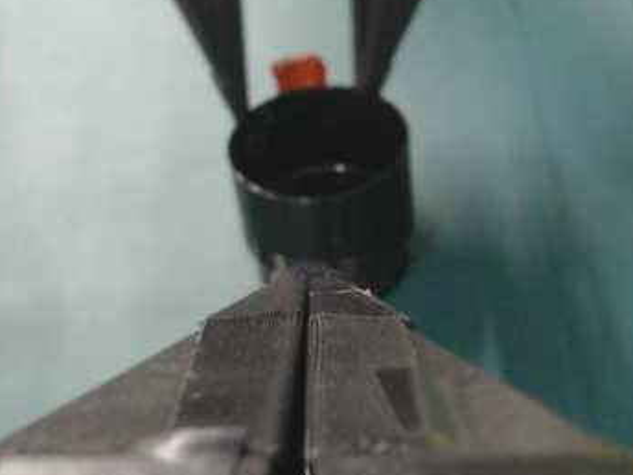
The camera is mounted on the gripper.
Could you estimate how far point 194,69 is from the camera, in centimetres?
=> 61.9 centimetres from the camera.
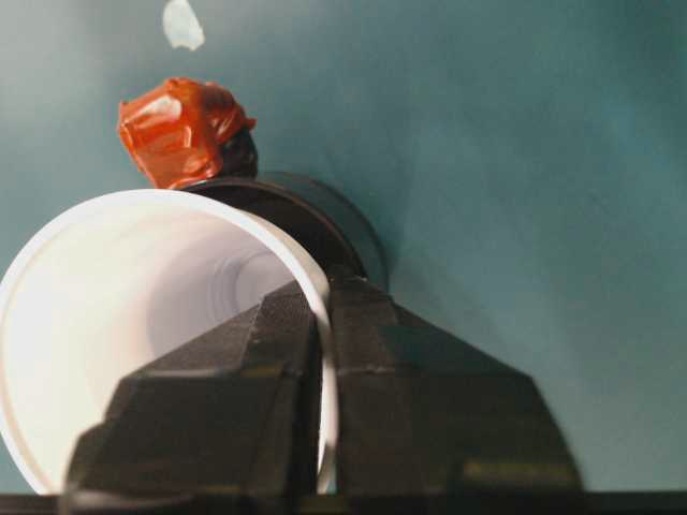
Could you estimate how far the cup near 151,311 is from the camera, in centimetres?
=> 16.1 centimetres from the camera.
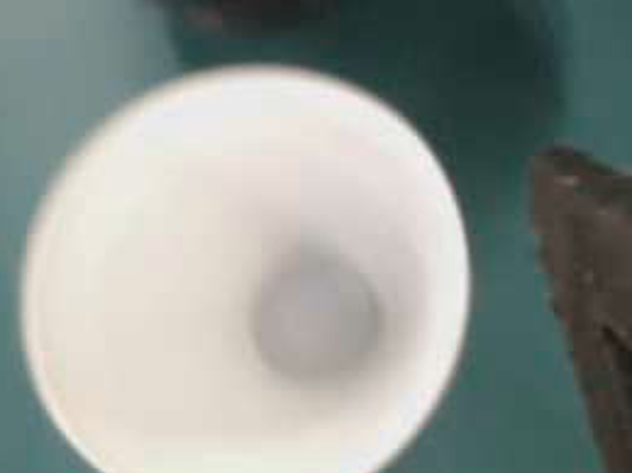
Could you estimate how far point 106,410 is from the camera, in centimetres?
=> 30.6 centimetres from the camera.
